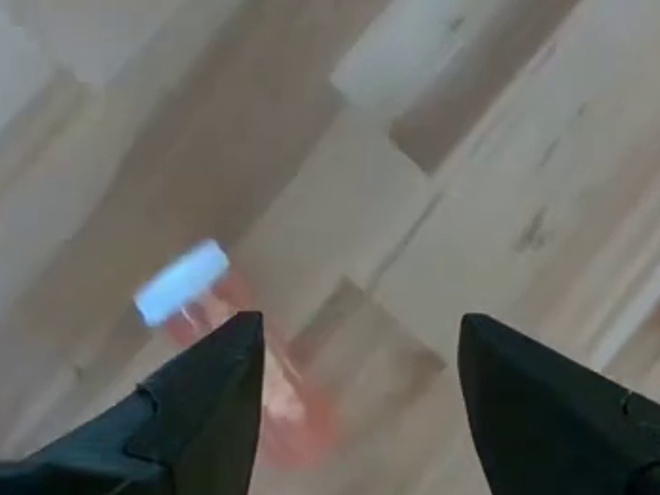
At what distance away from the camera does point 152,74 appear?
169 millimetres

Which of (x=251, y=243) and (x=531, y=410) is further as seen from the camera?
(x=251, y=243)

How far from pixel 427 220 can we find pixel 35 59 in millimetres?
121

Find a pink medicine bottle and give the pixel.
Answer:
[275,374]

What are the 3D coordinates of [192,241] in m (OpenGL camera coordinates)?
(-0.039, 0.002, -0.175)

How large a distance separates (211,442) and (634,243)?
0.18m

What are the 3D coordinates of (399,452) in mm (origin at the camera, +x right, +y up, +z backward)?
(21, -64, -193)

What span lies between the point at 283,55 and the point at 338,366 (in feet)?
0.31

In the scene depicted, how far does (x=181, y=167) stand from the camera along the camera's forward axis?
17.3cm

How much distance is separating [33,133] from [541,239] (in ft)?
0.51

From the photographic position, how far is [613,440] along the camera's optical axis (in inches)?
2.54

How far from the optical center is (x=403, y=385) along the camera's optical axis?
191mm

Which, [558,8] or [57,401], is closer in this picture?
[57,401]

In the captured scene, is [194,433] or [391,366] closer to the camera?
[194,433]

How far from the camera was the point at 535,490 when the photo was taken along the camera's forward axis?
0.263ft

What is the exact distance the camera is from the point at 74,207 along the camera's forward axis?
168mm

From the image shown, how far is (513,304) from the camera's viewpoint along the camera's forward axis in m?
0.20

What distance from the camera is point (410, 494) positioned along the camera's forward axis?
19.5 centimetres
